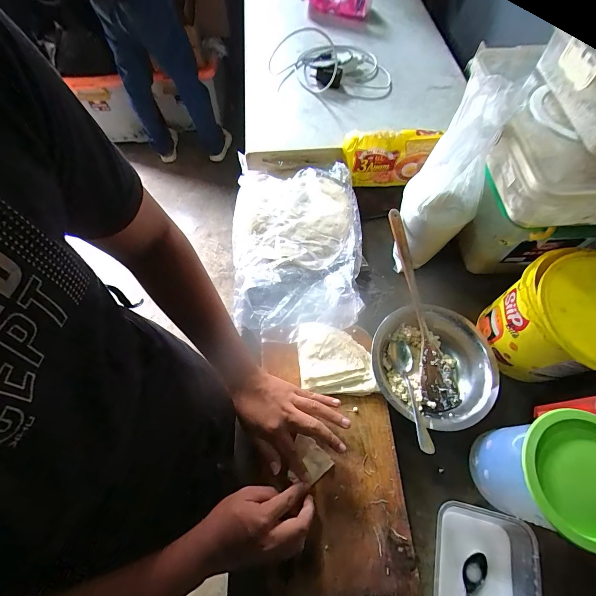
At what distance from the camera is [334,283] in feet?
1.84

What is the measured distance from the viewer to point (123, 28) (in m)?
1.25

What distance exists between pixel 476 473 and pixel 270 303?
399 mm

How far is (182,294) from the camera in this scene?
1.405 ft

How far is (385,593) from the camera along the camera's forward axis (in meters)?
0.38

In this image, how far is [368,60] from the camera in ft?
2.48

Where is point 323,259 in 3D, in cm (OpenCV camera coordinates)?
(4.8, -7.2, 57.1)

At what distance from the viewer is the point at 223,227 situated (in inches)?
66.00

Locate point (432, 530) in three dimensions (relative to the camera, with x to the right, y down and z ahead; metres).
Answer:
(0.183, 0.315, 0.419)

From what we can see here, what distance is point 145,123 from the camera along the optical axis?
1.70 metres

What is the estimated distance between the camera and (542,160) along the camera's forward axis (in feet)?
1.43

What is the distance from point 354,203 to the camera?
2.048ft

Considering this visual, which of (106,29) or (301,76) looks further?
(106,29)

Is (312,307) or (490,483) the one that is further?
(312,307)

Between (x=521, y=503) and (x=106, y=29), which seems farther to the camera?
(x=106, y=29)

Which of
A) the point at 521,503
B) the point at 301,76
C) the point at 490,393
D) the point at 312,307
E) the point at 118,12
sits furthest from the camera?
the point at 118,12

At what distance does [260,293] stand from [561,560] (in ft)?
1.88

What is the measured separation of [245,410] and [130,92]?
180.4 centimetres

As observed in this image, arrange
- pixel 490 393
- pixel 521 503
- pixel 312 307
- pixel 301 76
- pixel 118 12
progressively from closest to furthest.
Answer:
pixel 521 503 → pixel 490 393 → pixel 312 307 → pixel 301 76 → pixel 118 12

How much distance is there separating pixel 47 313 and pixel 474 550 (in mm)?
542

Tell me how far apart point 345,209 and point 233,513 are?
1.685 feet

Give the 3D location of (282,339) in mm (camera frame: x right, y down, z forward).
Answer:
(-25, 70, 516)

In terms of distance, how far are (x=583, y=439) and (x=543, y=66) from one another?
49.6 centimetres
